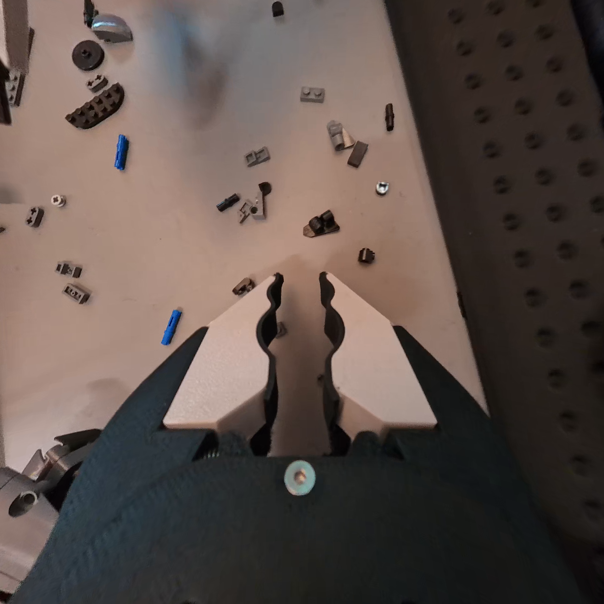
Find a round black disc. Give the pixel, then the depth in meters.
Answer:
[87, 55], 0.191 meters

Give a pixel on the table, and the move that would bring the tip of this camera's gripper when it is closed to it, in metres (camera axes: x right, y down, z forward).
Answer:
(183, 235), offset (-0.083, -0.031, 0.026)

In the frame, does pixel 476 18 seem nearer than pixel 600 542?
No

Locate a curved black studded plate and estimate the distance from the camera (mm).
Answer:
[96,106], 187 mm

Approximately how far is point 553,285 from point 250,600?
182 millimetres

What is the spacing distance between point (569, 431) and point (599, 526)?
0.046 metres

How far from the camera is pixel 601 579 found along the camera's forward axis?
4.89 inches

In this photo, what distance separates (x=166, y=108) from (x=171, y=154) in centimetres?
3.7

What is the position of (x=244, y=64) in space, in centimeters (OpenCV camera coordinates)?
(-4.2, -17.3, 18.4)

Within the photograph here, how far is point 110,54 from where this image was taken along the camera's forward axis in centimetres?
19.3

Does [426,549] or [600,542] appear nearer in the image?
[426,549]

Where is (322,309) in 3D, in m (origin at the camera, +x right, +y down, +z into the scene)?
(0.014, 0.005, 0.166)

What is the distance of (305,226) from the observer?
0.170 metres

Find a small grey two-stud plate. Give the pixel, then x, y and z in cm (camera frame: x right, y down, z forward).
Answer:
(312,94), at (0.7, -14.3, 17.5)

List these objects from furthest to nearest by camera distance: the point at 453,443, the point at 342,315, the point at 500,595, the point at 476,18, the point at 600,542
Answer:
the point at 476,18 → the point at 600,542 → the point at 342,315 → the point at 453,443 → the point at 500,595

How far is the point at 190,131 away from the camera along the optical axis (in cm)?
18.3

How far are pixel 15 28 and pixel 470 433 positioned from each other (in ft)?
0.562

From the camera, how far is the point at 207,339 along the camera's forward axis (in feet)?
0.287

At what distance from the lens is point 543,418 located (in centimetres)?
13.3

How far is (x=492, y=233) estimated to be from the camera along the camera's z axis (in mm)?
142

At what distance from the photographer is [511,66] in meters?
0.147
